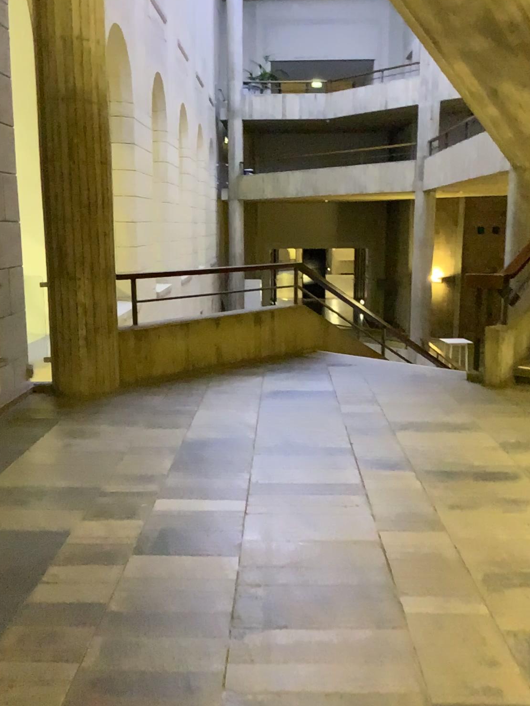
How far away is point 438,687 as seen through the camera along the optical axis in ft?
7.34

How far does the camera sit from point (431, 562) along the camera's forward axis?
120 inches

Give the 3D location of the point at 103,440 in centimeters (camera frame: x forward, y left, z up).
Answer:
(475, 101, -55)

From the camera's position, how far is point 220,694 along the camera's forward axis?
87.3 inches

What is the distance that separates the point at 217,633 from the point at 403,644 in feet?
2.00

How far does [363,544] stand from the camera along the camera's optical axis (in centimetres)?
322

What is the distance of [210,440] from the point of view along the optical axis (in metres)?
4.75

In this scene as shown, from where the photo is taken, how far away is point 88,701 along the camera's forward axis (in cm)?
218

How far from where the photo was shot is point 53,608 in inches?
106

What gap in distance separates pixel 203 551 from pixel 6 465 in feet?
5.33

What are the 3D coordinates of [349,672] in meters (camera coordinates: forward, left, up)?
(2.32, -0.26, -0.97)

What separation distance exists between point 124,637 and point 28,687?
14.2 inches

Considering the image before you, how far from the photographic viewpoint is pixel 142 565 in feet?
9.90

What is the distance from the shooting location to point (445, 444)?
4.60 meters

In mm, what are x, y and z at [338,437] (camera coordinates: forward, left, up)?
(4772, -463, -531)
